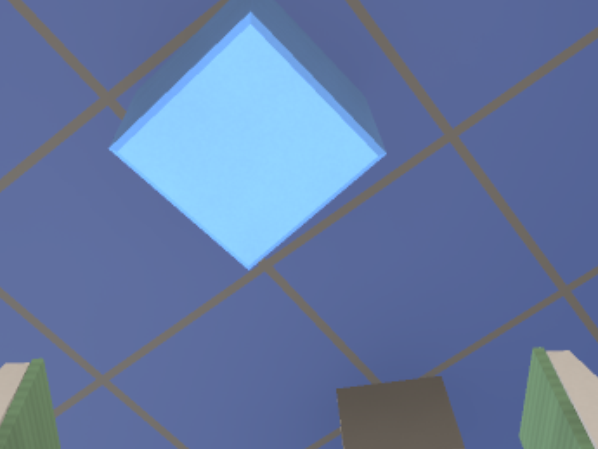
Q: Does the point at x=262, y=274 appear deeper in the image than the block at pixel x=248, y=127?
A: yes
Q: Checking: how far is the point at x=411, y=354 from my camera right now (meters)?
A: about 0.220 m
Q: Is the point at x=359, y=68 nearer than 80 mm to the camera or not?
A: no
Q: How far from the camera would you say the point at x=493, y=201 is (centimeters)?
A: about 19.8 cm
